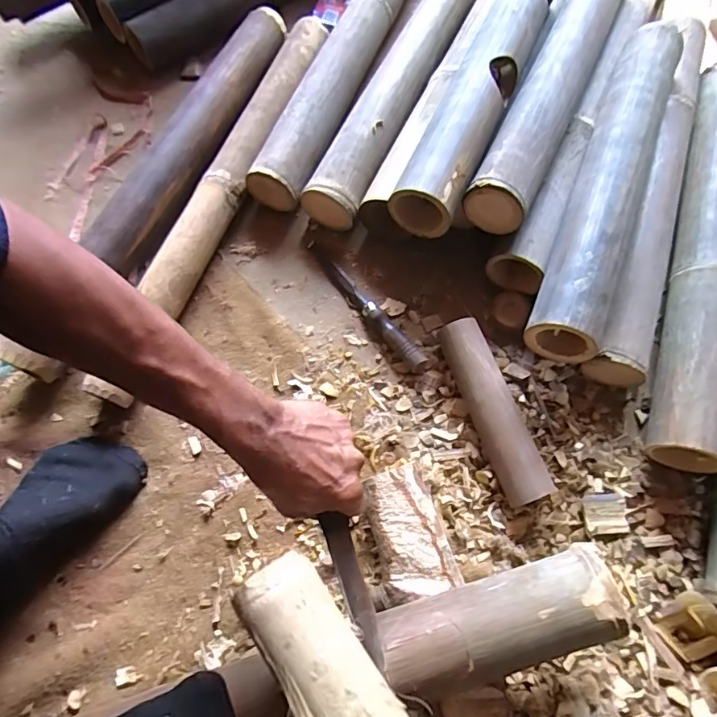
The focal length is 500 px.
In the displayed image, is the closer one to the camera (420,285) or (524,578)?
(524,578)

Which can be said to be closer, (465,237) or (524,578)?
(524,578)

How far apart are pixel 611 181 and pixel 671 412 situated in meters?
0.273

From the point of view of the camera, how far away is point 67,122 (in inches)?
30.55

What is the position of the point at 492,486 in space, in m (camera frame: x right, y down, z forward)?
(0.155, 0.148, 0.578)

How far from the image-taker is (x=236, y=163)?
2.257ft

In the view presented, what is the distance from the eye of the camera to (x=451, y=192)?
575 millimetres

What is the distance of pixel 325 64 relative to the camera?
73.5 cm

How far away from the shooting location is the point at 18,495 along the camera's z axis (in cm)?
55.3

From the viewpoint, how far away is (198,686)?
1.379 feet

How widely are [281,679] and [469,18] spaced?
900 mm

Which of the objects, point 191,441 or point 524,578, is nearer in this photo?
point 524,578

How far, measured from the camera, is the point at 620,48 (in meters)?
0.729

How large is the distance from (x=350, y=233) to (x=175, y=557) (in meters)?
0.470

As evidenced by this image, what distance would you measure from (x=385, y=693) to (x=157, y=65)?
2.903ft

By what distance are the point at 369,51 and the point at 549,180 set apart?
350 mm

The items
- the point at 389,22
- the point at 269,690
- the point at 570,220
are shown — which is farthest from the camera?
the point at 389,22

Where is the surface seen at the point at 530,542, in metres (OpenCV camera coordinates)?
(0.195, 0.208, 0.567)

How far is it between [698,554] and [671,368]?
20.7 centimetres

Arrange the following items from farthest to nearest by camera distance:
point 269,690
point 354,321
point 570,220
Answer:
point 354,321 → point 570,220 → point 269,690

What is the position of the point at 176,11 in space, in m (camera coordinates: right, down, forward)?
(-0.282, -0.536, 0.776)

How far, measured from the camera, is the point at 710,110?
72.2 cm

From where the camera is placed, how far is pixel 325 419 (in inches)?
17.33
